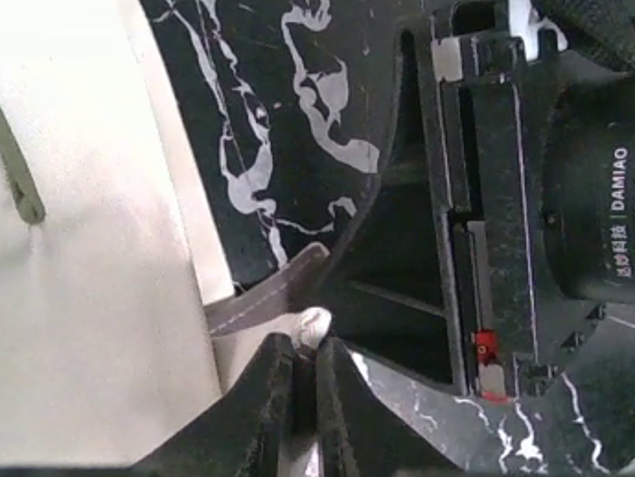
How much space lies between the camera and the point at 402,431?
3.66 inches

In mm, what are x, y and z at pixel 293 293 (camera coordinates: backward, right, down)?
(-249, -8, 19)

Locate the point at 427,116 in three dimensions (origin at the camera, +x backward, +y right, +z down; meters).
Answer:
(-0.176, 0.027, -0.029)

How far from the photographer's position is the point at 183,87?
25.3 centimetres

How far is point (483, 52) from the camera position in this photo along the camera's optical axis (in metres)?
0.15

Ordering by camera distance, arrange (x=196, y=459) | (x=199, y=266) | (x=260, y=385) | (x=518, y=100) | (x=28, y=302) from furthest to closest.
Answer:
1. (x=199, y=266)
2. (x=28, y=302)
3. (x=518, y=100)
4. (x=260, y=385)
5. (x=196, y=459)

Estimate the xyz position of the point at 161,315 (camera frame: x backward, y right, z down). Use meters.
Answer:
(-0.231, -0.050, 0.025)

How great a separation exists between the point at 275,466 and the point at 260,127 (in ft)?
0.63

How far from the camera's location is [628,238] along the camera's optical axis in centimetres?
15.8

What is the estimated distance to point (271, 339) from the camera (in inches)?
5.56

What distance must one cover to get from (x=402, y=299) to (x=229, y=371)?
0.211 ft

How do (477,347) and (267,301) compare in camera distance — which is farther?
(267,301)

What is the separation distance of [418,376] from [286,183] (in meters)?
0.09

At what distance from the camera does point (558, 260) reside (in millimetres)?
170

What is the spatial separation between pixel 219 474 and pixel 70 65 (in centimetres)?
17.9

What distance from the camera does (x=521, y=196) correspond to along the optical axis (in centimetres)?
15.9

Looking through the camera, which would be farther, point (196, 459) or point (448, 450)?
point (448, 450)

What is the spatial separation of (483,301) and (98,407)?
0.403 ft

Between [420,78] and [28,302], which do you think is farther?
[28,302]

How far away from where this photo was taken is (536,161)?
0.536 feet

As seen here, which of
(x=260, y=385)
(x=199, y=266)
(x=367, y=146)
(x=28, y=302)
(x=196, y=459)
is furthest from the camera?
(x=367, y=146)

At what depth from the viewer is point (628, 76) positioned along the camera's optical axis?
0.17 m

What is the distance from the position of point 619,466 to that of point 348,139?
0.19 m
